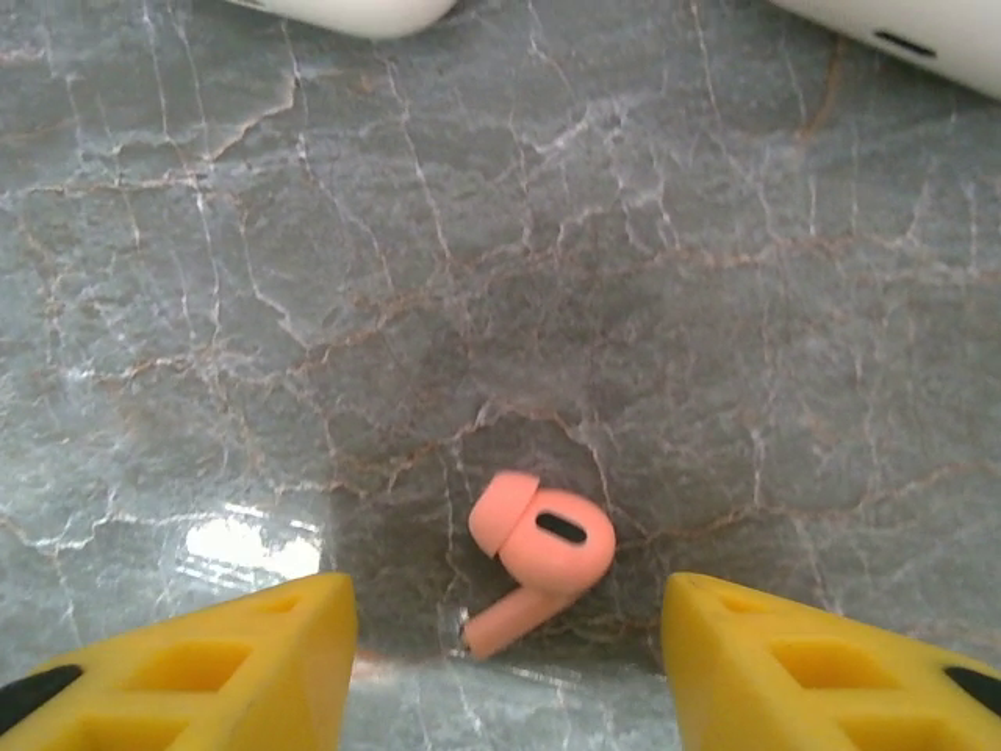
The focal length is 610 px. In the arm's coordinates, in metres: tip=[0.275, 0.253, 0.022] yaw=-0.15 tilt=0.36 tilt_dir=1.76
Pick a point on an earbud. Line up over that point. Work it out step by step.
Earbud: at (551, 538)
Where the gripper would land: (511, 592)
Error right in the image ≈ 0.006 m
Error up in the image ≈ 0.012 m
Image right, in the arm's axes = (cos(yaw), sin(yaw)) = (cos(-0.15), sin(-0.15)) = (0.989, -0.149)
Image up, in the arm's axes = (-sin(yaw), cos(yaw)) = (0.149, 0.989)
Move = error right * image right + error up * image up = 0.006 * (0.989, -0.149) + 0.012 * (0.149, 0.989) = (0.008, 0.011) m
Goal = tip + move = (0.275, 0.253) + (0.008, 0.011) = (0.283, 0.264) m
Length of the move = sqrt(0.008^2 + 0.011^2) = 0.014 m
Lined up already (within 0.02 m)? 0.014 < 0.02, so yes
